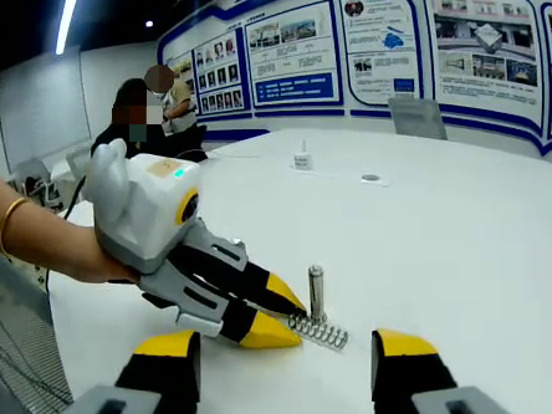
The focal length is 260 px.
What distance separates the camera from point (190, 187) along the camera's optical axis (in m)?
0.160

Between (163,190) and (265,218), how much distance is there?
10.96 inches

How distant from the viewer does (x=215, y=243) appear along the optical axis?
0.723ft

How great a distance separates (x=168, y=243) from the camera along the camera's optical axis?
0.539 feet

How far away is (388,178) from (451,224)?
214 millimetres

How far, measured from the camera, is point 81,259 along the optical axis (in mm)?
158

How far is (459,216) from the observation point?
337 millimetres

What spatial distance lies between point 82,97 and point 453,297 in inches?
200.50

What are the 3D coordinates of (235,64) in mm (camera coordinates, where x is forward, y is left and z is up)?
(2894, 517, 1780)

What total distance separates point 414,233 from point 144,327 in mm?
345

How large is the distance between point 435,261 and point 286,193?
1.005ft

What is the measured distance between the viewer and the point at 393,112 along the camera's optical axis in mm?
1252

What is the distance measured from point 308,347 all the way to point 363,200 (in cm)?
30.0

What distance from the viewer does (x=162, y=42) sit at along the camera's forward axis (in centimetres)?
375.4

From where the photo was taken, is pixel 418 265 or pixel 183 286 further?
pixel 418 265

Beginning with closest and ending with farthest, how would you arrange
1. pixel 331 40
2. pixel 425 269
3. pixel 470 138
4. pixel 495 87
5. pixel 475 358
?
pixel 475 358, pixel 425 269, pixel 495 87, pixel 470 138, pixel 331 40

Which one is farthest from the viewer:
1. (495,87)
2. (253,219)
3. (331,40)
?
(331,40)

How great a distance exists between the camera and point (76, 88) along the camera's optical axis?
317.5 centimetres

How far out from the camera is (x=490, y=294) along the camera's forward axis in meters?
0.190

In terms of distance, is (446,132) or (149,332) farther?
(446,132)

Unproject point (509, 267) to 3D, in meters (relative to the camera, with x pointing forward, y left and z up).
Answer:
(0.212, -0.276, -0.072)

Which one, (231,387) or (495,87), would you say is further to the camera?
(495,87)

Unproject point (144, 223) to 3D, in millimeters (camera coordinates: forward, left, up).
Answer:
(141, 78, -9)
